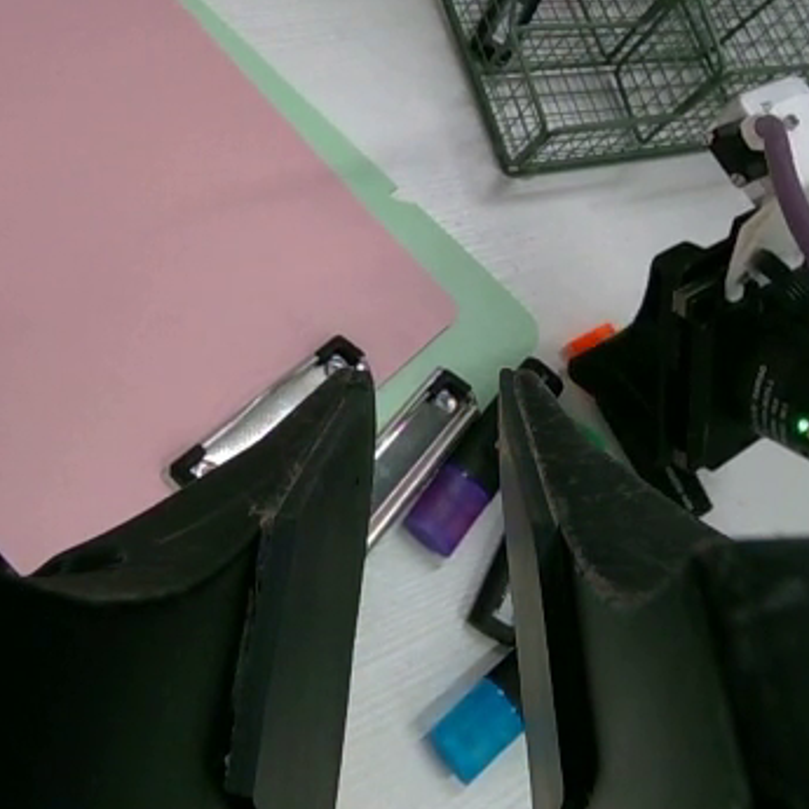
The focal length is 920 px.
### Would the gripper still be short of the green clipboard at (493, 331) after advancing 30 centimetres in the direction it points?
nope

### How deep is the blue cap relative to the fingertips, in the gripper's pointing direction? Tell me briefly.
Close to 1.1 centimetres.

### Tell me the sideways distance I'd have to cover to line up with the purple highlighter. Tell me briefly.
Should be 0.5 centimetres to the right.

